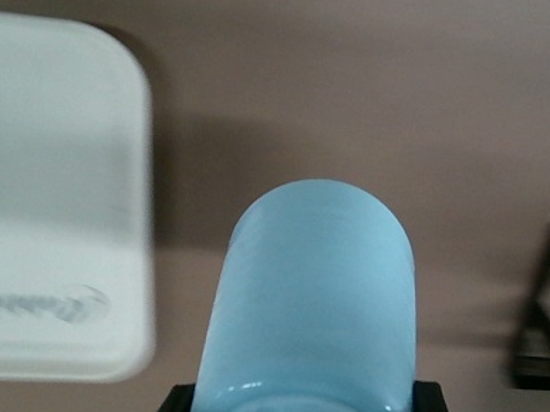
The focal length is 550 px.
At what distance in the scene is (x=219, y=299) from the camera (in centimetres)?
16.9

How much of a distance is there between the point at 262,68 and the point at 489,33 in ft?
0.404

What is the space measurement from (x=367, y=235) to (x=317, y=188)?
0.090 ft

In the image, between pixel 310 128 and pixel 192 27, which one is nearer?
pixel 192 27

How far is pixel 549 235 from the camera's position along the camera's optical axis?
335 millimetres

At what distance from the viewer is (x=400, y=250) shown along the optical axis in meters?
0.184

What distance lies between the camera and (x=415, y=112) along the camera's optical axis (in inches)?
11.87

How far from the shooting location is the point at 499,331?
0.368 m

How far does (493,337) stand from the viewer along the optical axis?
0.370 m

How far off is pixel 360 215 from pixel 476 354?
247 mm

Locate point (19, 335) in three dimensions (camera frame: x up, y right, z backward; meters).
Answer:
(-0.081, -0.159, -0.365)

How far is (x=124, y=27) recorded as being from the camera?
0.285 meters

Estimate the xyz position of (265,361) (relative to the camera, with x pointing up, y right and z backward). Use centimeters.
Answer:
(-3.7, -0.2, -13.2)

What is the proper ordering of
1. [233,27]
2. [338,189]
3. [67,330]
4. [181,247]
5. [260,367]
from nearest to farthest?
[260,367] → [338,189] → [233,27] → [181,247] → [67,330]

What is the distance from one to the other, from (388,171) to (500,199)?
0.074 m

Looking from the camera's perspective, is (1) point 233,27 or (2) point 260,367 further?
(1) point 233,27

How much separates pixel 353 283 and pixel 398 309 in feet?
0.053

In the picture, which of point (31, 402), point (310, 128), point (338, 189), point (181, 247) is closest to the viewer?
point (338, 189)

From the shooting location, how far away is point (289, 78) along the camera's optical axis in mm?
295

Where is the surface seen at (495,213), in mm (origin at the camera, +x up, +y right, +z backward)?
(-5, 137, -328)

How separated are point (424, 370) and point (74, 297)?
0.237 metres

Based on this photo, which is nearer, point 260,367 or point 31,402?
point 260,367

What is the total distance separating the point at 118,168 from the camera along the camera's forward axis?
0.316 metres
